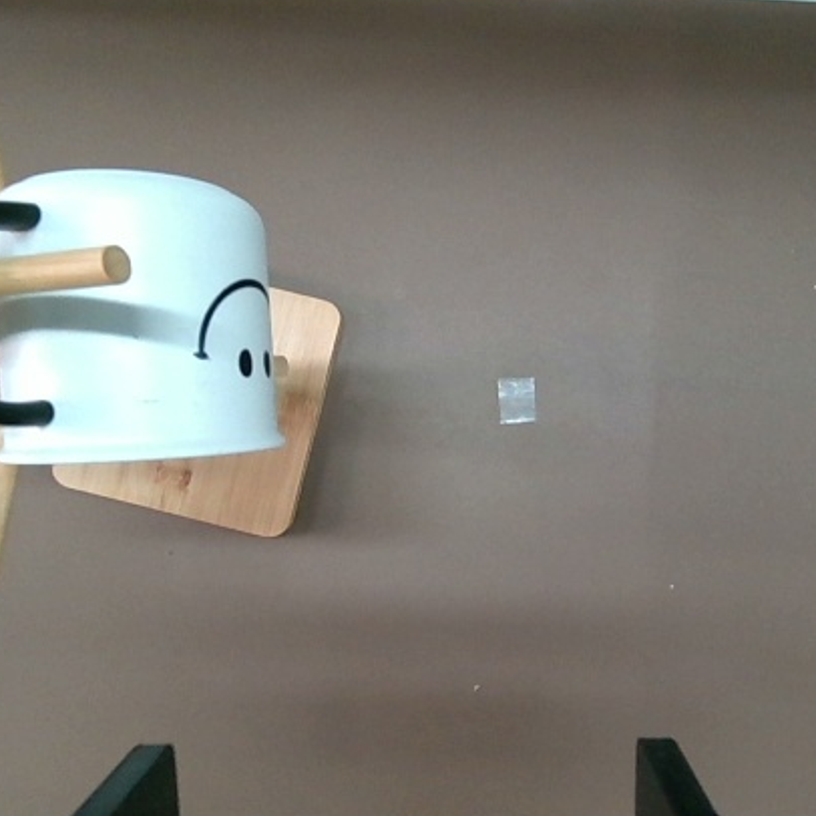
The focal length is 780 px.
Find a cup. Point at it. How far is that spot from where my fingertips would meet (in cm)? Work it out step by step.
Where the fingertips would meet: at (411, 759), depth ≈ 16.4 cm
Cup: at (147, 366), depth ≈ 23.3 cm
Ahead = object depth - fingertip depth = 23.3 - 16.4 = 6.9 cm
Right of the fingertips ≈ -8.4 cm
Down from the fingertips ≈ -9.2 cm
Distance = √(ahead² + right² + down²) = √(6.9² + (-8.4)² + (-9.2)²) = 14.2 cm
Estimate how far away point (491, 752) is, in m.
0.52
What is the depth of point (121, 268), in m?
0.19
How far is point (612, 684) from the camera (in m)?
0.52
